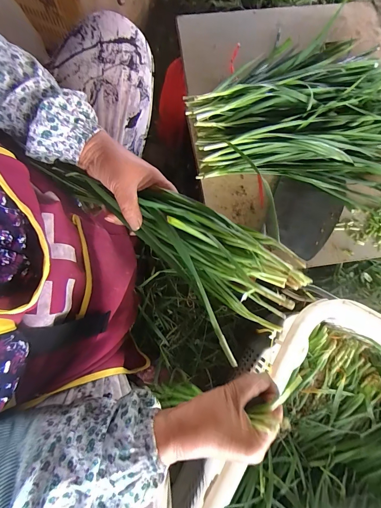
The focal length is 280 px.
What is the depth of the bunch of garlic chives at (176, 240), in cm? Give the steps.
Edge pixels: (31, 160), (235, 366)
Real size ≈ 35.8 cm
Apparent size = √((235 - 31)² + (366 - 160)²) = 290 px
Depth = focal length · real size / apparent size = 280 · 35.8 / 290 = 34.6 cm
